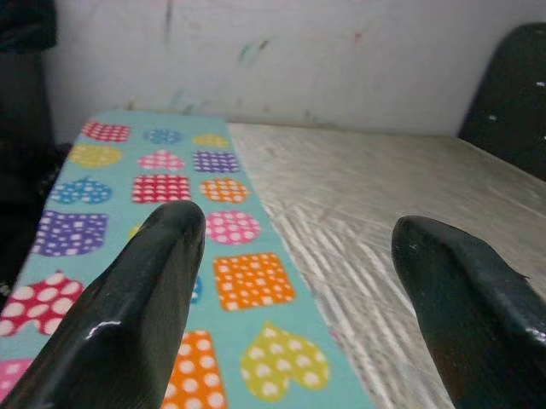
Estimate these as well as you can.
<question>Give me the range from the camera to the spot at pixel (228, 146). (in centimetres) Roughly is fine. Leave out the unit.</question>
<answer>117</answer>
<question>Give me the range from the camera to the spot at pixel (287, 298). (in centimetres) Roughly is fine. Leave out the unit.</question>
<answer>62</answer>
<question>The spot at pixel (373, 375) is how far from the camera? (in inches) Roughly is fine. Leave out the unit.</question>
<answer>20</answer>
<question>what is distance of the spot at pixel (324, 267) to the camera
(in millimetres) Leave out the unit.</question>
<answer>715</answer>
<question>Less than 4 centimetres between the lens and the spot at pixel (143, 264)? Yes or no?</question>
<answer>No.</answer>
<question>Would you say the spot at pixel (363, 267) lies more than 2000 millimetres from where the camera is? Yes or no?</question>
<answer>No.</answer>
